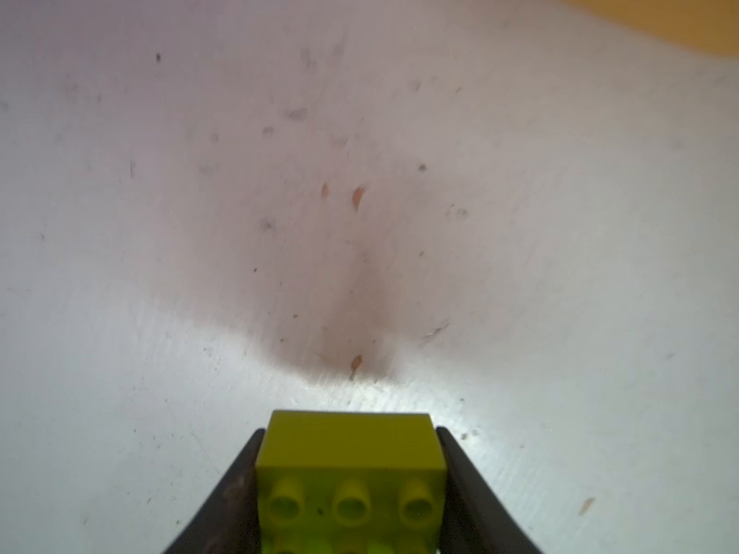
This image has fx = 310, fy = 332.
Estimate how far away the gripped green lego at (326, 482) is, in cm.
7.1
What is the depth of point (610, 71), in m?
0.106
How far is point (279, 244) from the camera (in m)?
0.120
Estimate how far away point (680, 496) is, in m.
0.138
